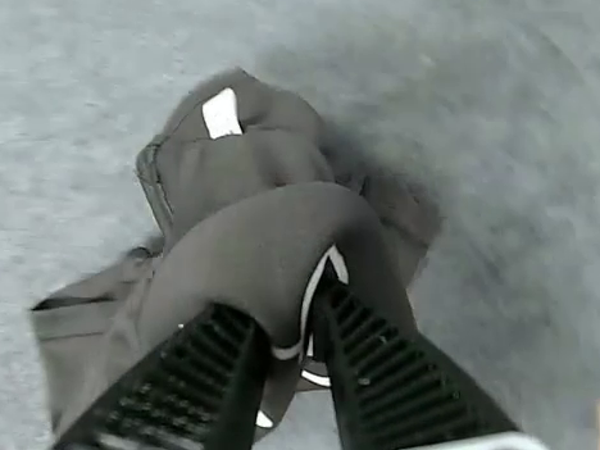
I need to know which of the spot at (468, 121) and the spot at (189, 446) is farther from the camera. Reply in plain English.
I'd go with the spot at (468, 121).
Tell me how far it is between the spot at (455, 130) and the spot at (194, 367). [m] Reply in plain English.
Around 0.259 m.
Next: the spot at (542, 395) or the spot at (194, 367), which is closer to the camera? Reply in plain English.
Pretty sure it's the spot at (194, 367).
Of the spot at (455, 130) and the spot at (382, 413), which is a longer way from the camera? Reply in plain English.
It would be the spot at (455, 130).
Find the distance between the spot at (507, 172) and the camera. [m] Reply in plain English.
0.318 m from the camera.
